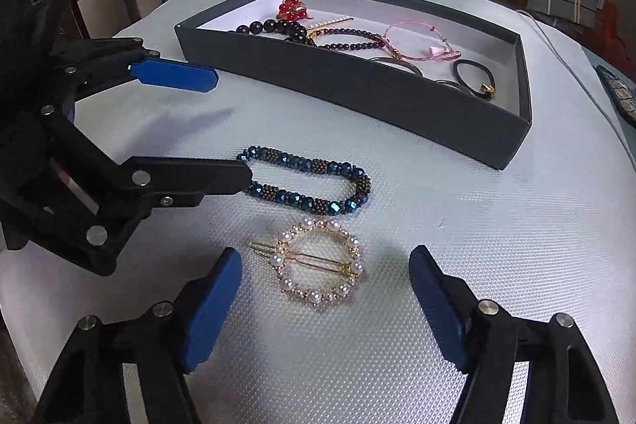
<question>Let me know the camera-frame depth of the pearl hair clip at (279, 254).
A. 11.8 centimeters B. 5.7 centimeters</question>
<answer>A</answer>
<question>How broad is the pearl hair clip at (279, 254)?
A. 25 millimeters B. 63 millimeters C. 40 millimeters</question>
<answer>C</answer>
